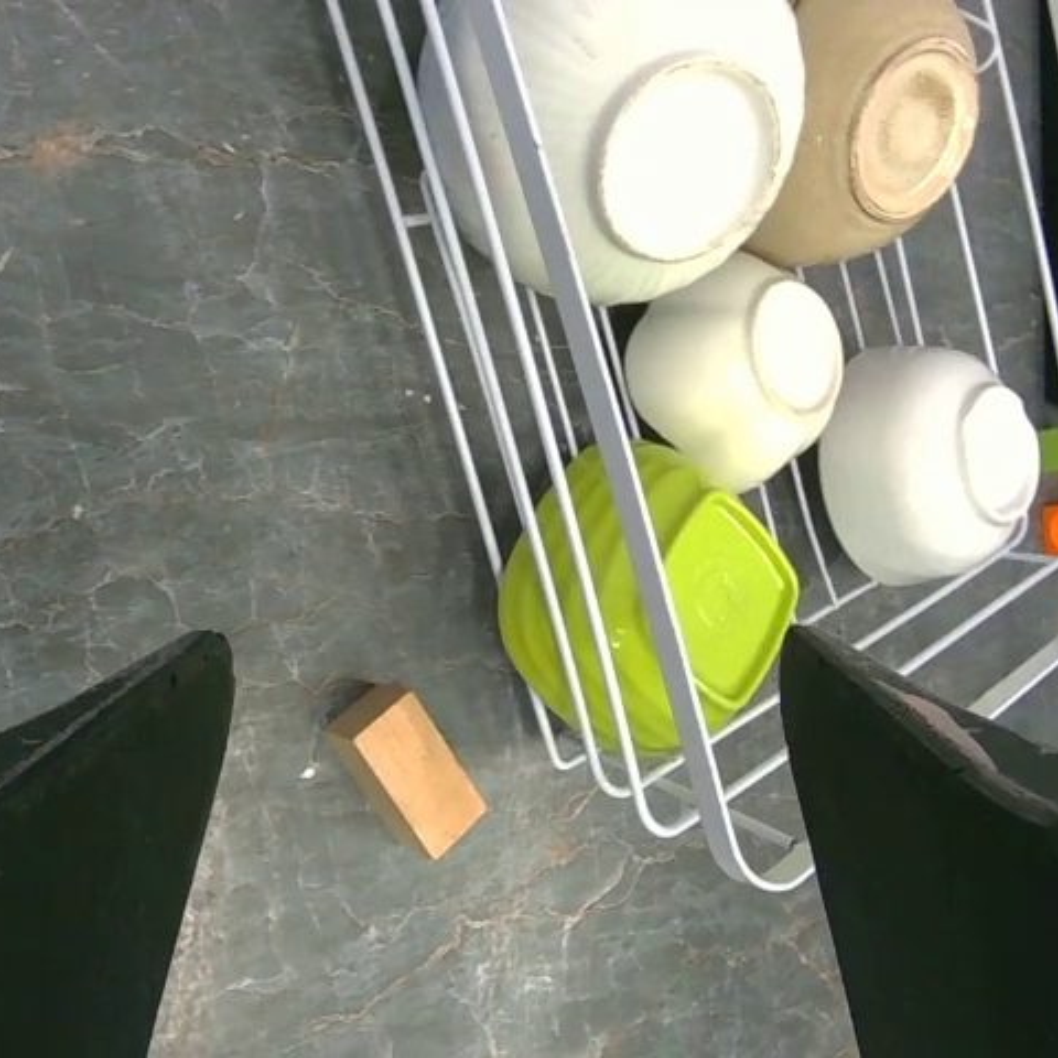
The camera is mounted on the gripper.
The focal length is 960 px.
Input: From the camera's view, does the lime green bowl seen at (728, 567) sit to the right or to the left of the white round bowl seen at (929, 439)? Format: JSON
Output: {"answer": "left"}
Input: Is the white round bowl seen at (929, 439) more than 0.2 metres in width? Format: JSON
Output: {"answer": false}
